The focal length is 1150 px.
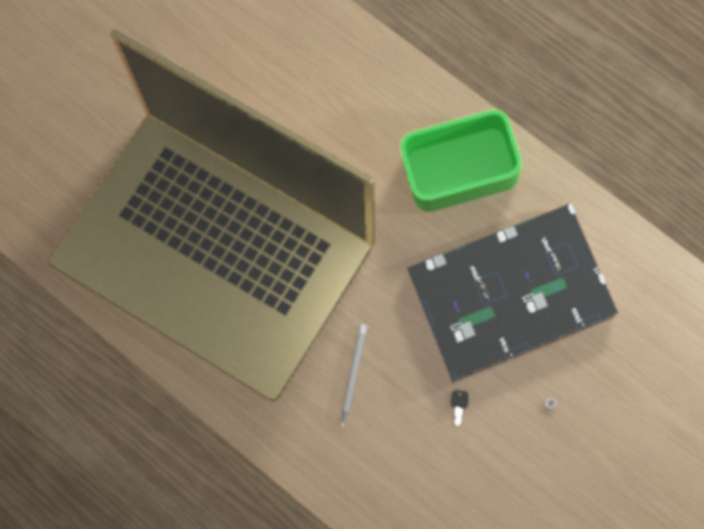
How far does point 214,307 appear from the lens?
151.7cm

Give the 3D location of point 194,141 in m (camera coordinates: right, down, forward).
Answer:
(-0.210, -0.165, 1.557)

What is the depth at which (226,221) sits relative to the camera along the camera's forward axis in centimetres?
153.7

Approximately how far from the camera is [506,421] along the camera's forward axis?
4.799ft

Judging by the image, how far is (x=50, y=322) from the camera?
2379mm

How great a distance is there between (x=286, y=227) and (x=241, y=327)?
14.3 centimetres

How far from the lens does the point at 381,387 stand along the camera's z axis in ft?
4.879

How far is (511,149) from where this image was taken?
1488 millimetres

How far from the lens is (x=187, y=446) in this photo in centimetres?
230.4

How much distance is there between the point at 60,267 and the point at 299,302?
319 millimetres

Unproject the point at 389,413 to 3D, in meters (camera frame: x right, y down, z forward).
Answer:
(0.048, 0.190, 1.480)

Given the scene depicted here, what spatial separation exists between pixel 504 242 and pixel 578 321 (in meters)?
0.138

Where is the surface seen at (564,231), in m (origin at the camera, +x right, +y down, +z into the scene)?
(0.275, -0.043, 1.469)

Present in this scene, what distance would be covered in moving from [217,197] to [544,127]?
1.015m

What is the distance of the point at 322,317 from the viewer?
4.922ft

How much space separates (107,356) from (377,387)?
1.011 metres

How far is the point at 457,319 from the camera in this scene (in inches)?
57.50

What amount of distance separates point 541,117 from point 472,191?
0.943 meters
